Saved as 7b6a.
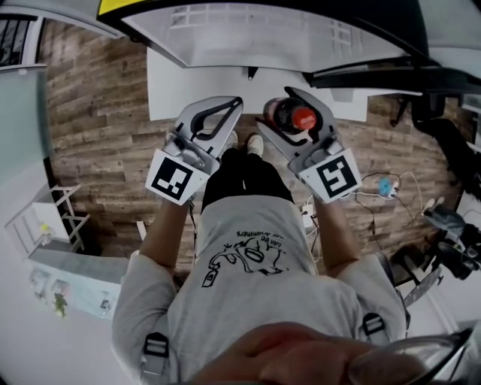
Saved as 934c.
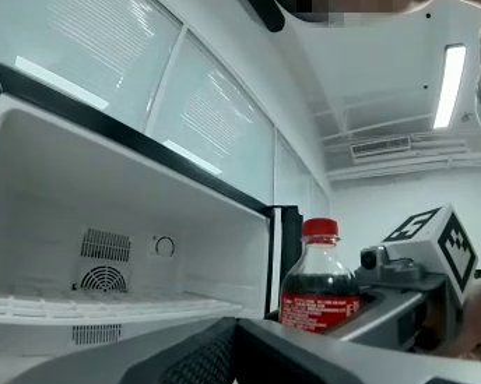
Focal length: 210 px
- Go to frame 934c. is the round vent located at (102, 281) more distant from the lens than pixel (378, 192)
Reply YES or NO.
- NO
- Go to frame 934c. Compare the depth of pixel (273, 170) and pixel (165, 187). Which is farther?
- pixel (273, 170)
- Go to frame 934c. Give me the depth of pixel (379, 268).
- 16.4 cm
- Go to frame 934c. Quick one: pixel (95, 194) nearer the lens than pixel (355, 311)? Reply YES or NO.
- NO
